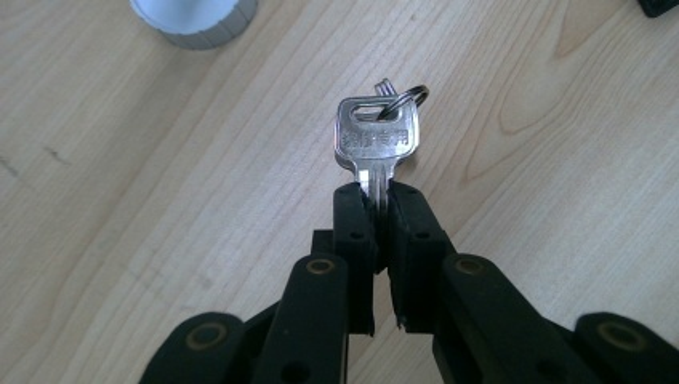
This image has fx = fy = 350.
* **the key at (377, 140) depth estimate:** 10.4 cm
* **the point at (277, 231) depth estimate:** 16.8 cm
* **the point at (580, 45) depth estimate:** 15.8 cm
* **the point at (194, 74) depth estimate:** 16.9 cm
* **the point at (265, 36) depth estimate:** 16.7 cm
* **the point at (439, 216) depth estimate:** 16.3 cm
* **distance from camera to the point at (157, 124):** 17.1 cm
